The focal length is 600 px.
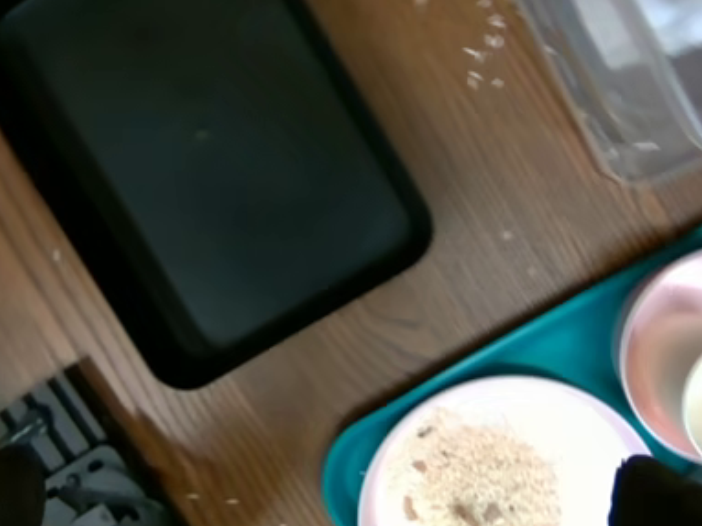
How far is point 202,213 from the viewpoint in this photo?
37.4cm

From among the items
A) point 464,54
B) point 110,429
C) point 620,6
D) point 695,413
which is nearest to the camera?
point 620,6

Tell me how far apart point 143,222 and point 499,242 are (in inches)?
8.81

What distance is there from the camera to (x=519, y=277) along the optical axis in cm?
37.2

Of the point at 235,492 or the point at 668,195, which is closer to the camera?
the point at 668,195

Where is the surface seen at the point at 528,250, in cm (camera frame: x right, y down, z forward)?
(10.9, -0.8, 37.0)

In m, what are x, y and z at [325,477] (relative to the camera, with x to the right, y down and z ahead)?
(-0.017, 0.136, 0.374)

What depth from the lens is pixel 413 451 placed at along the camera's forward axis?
0.374 metres

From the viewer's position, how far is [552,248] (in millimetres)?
369

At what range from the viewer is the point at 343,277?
37.5 centimetres

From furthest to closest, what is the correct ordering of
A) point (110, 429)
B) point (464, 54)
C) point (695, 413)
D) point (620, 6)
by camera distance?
point (110, 429), point (464, 54), point (695, 413), point (620, 6)

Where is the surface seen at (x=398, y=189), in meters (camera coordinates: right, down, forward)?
(0.029, -0.045, 0.368)

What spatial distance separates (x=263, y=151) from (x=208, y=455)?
203 mm

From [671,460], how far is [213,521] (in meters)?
0.298

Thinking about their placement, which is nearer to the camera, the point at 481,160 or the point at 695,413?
the point at 695,413

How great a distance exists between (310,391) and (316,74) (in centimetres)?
19.9

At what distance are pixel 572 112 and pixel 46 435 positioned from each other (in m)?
0.384

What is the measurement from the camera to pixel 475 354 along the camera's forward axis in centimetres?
36.5

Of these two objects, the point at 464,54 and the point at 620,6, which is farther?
the point at 464,54

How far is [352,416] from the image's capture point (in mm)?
385

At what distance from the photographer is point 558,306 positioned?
36.0 centimetres

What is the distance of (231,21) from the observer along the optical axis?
1.182 feet

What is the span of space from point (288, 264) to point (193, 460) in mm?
147
